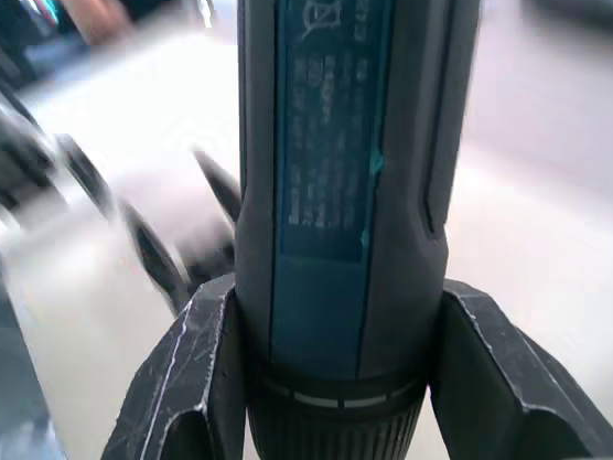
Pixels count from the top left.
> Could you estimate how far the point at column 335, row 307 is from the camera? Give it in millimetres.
67 mm
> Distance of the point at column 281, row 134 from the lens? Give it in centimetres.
6.1 cm
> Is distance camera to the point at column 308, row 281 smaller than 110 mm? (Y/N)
Y
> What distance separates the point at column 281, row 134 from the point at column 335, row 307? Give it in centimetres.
2.7 cm
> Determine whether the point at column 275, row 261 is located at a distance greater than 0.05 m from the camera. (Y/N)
Y
